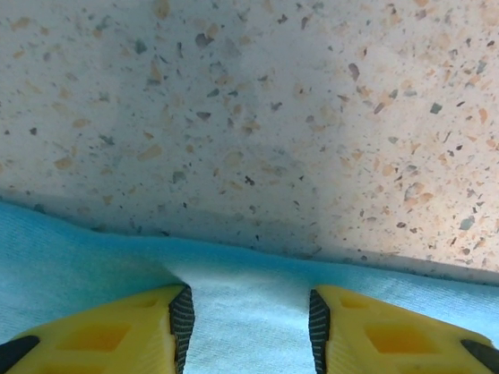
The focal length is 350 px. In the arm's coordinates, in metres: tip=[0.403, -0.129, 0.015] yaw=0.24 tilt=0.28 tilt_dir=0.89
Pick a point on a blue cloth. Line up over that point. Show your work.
Blue cloth: at (30, 268)
Where the gripper would land: (245, 295)
Error right in the image ≈ -0.052 m
Error up in the image ≈ 0.015 m
Image right, in the arm's axes = (cos(yaw), sin(yaw)) = (cos(0.24), sin(0.24)) = (0.971, 0.238)
Image up, in the arm's axes = (-sin(yaw), cos(yaw)) = (-0.238, 0.971)
Move = error right × image right + error up × image up = -0.052 × (0.971, 0.238) + 0.015 × (-0.238, 0.971) = (-0.054, 0.002) m
New position = tip + move = (0.403, -0.129) + (-0.054, 0.002) = (0.349, -0.127) m
Length of the move = √((-0.054)² + 0.002²) = 0.054 m
Lined up before the move (within 0.02 m)? 0.054 ≥ 0.02, so no
